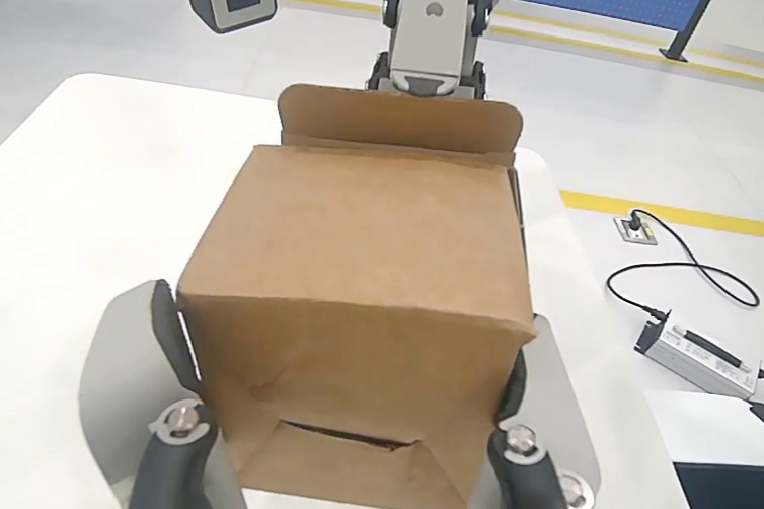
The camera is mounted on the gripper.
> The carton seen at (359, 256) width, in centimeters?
7.4 cm
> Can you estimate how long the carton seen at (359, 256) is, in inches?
4.5 in
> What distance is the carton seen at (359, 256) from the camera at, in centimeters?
10.5 cm
